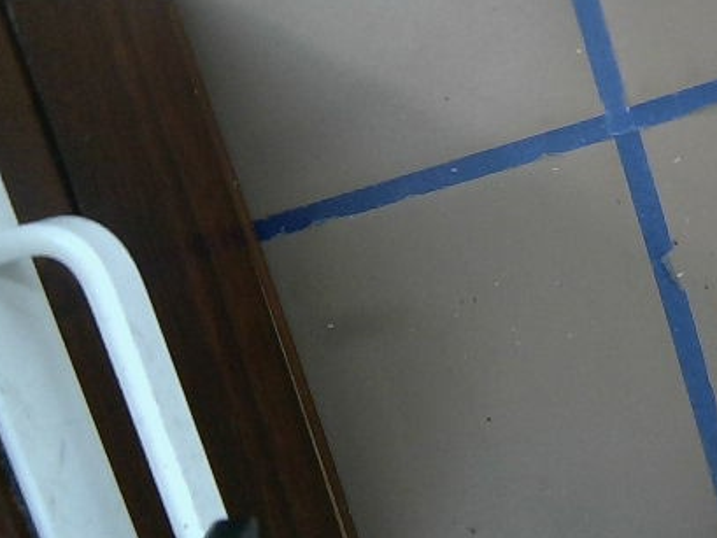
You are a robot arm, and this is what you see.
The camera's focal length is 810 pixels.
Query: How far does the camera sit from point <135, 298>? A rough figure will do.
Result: 20 cm.
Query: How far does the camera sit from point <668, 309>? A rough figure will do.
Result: 32 cm.
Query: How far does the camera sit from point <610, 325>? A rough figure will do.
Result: 32 cm.
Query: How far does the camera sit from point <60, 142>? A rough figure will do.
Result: 24 cm.
